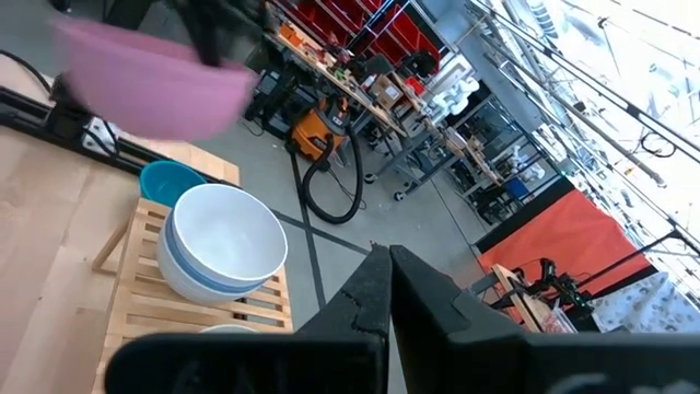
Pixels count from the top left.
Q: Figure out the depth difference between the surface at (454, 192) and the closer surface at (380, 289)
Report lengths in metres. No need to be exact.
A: 6.1
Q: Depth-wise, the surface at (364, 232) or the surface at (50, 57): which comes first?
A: surface at (50, 57)
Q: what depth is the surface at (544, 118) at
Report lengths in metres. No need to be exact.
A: 5.2
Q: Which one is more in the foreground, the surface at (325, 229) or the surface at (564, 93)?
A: surface at (325, 229)
